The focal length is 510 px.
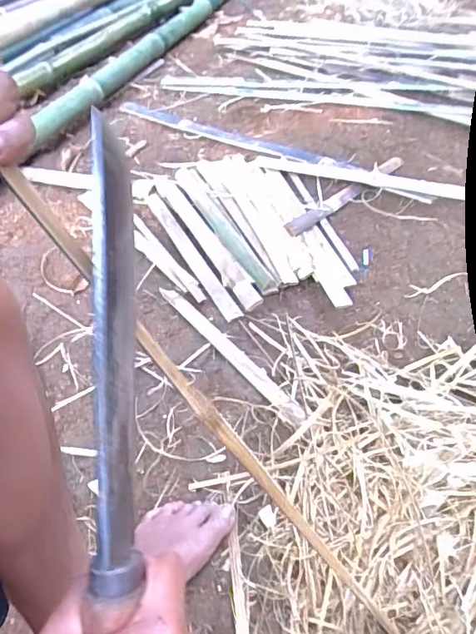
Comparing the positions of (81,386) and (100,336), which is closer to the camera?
(100,336)

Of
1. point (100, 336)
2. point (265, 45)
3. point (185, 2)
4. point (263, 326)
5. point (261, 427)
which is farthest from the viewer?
point (185, 2)

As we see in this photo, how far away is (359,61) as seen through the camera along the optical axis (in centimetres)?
145.0

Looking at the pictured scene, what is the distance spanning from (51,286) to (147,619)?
0.773 meters

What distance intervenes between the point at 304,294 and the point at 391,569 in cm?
45.6

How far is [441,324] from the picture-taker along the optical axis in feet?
2.726

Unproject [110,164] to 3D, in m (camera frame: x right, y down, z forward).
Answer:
(-0.062, -0.074, 0.247)

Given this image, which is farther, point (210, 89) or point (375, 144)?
point (210, 89)

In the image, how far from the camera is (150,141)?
125.9cm

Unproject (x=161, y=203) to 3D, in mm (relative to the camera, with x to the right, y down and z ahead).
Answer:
(-158, -236, 1056)

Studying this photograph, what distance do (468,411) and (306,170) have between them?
627mm

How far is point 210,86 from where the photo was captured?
1.441 meters

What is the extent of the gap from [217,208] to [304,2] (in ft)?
4.335

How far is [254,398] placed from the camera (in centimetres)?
71.8

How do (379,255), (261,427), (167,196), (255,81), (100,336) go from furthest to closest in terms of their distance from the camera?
1. (255,81)
2. (167,196)
3. (379,255)
4. (261,427)
5. (100,336)

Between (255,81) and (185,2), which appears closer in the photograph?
(255,81)

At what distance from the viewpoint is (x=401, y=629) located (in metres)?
0.532

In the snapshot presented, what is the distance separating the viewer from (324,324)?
0.855m

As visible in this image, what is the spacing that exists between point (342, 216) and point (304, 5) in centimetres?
129.6

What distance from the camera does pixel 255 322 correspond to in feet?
2.729

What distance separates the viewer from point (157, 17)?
67.34 inches

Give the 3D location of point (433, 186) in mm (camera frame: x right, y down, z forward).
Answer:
(392, -261, 1021)

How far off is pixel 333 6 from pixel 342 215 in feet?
4.134
